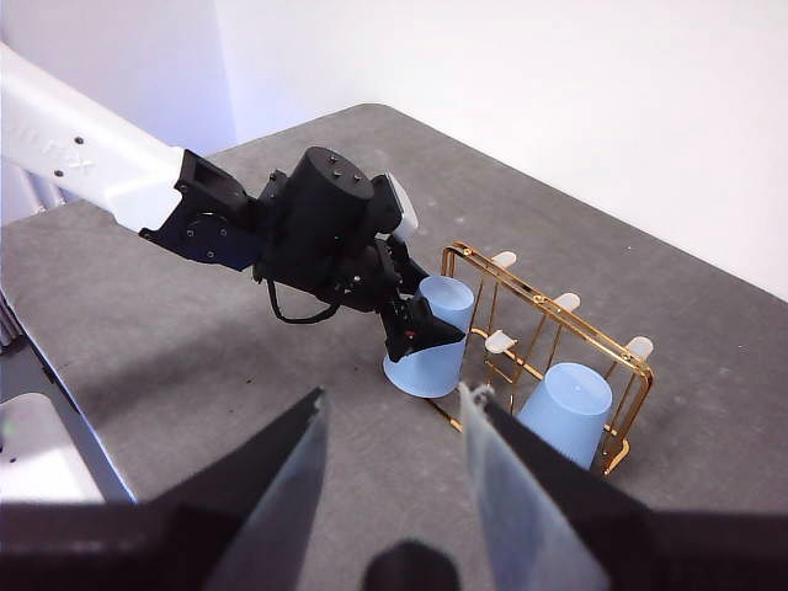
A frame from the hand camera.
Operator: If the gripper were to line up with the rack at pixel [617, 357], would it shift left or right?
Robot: right
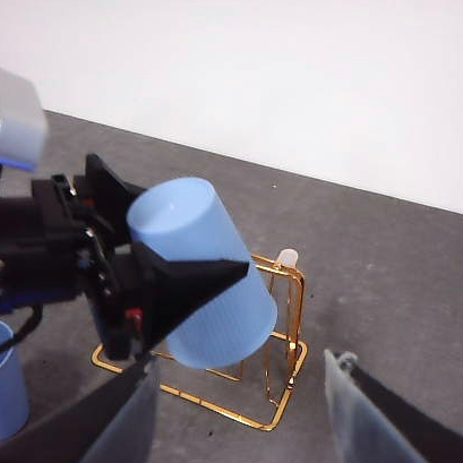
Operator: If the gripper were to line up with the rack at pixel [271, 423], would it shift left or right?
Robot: right
